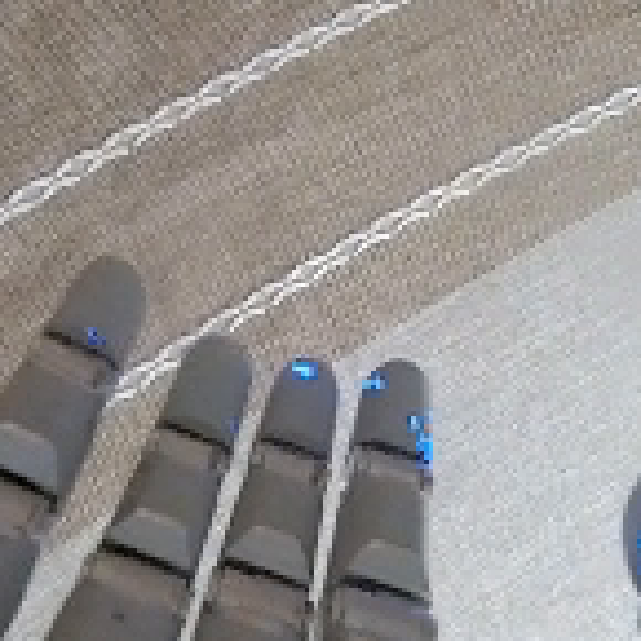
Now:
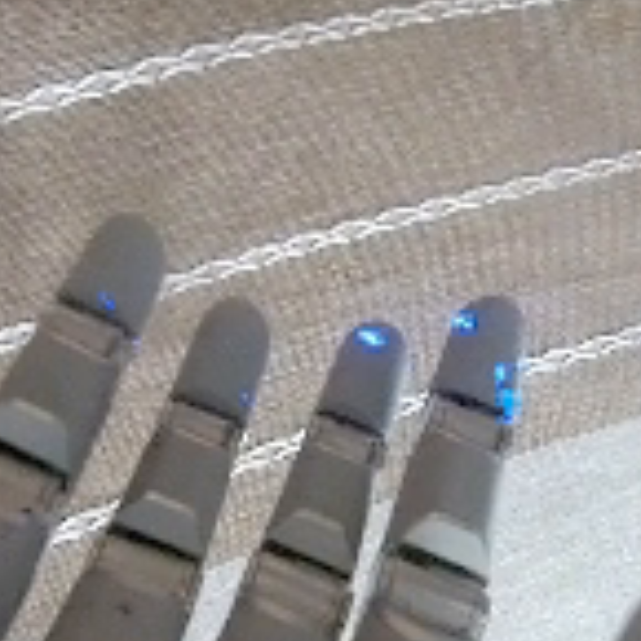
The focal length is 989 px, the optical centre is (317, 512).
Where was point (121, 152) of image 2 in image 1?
out of view
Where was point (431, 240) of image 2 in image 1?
out of view
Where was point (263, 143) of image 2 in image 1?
out of view
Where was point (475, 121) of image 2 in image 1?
out of view
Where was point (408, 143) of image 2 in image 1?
out of view
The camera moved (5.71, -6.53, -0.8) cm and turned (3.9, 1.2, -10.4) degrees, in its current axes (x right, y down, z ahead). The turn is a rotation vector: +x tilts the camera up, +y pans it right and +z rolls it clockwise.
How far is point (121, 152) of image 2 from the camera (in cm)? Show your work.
Match in image 1: out of view, so can't triangulate
Depth ≈ 54.0 cm
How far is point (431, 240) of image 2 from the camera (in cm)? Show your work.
Match in image 1: out of view, so can't triangulate
Depth ≈ 60.5 cm
